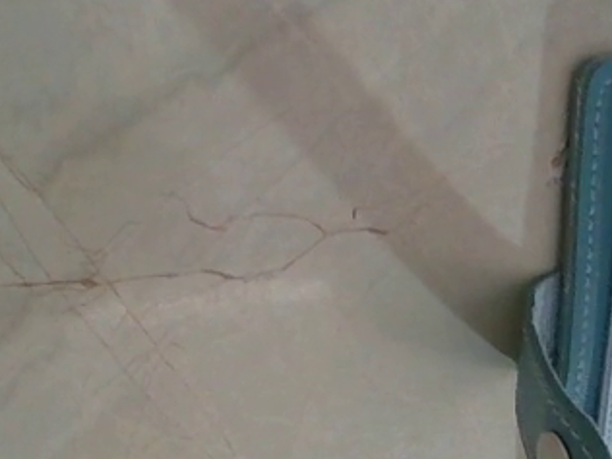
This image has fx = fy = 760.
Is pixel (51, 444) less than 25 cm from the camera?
Yes.

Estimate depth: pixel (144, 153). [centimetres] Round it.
12 cm.

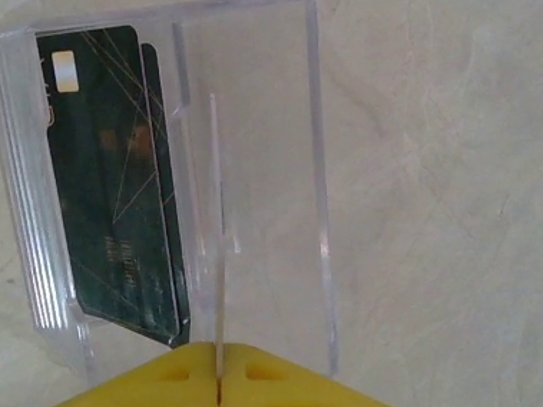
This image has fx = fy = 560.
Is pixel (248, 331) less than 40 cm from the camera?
Yes.

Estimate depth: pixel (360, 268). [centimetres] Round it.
23 cm.

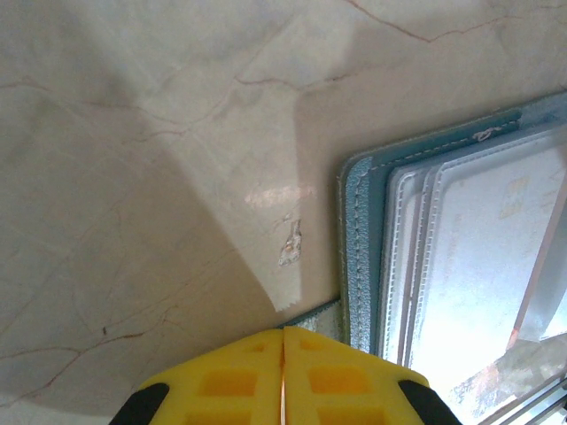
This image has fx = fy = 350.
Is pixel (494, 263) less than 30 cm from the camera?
Yes.

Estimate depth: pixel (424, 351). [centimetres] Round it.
11 cm.

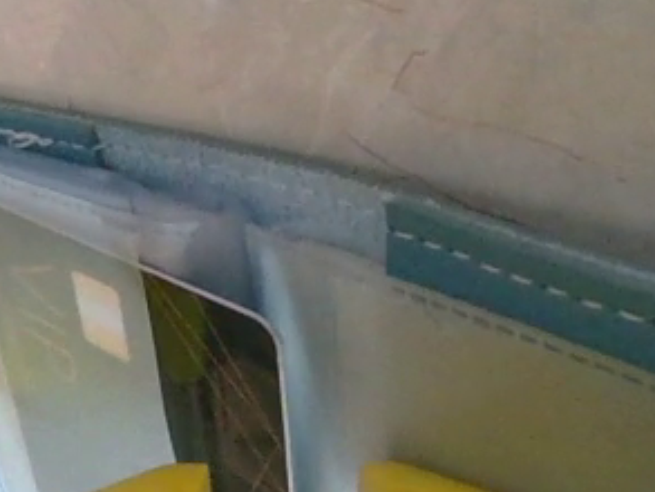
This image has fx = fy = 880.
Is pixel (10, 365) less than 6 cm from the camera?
No.

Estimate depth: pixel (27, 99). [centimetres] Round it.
11 cm.

